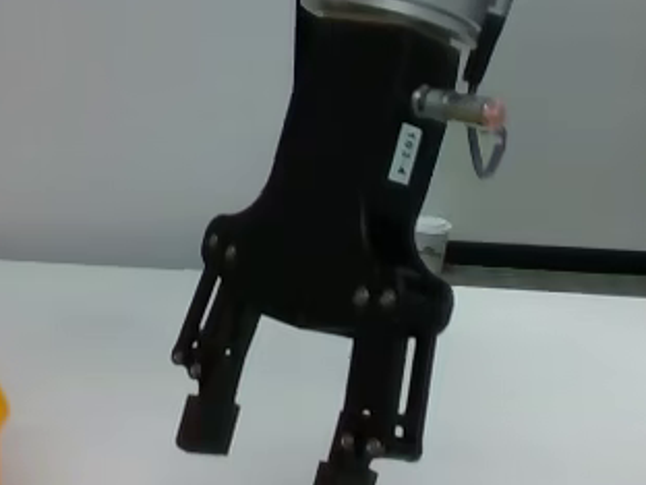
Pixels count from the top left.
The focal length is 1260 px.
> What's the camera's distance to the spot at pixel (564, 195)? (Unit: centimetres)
I'd estimate 269.2 centimetres.
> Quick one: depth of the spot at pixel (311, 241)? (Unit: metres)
I'd estimate 0.408 metres.
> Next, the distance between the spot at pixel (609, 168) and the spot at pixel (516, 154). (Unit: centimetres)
I get 19.2 centimetres.
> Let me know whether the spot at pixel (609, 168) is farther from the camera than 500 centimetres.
nope
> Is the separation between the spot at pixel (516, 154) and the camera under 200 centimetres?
nope
